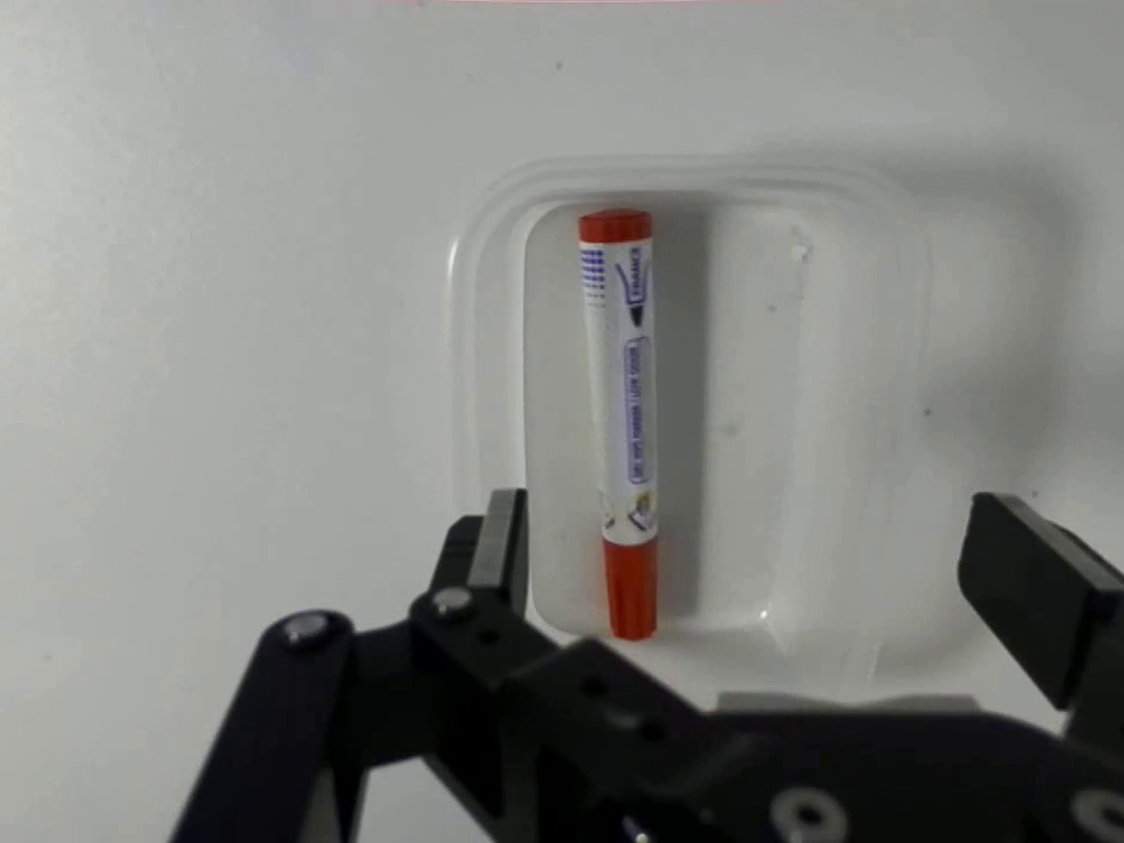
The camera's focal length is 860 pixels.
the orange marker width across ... 18 mm.
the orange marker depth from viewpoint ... 244 mm.
